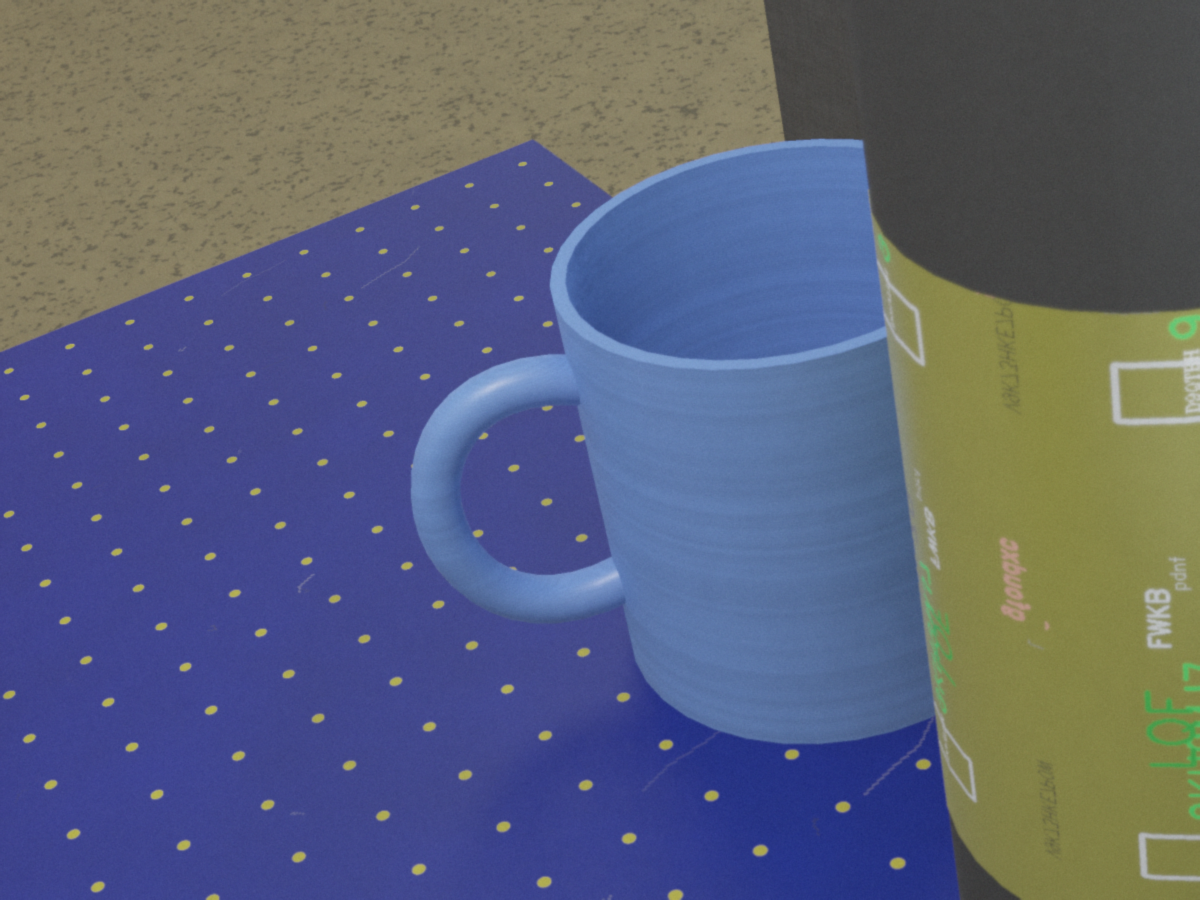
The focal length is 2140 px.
What depth does the camera see the mug at (722, 453) at? Answer: 386 mm
The spot at (889, 646) is it farther from camera than the spot at (1047, 478)? Answer: Yes
200 mm: is the spot at (792, 518) farther than that from the camera? Answer: Yes
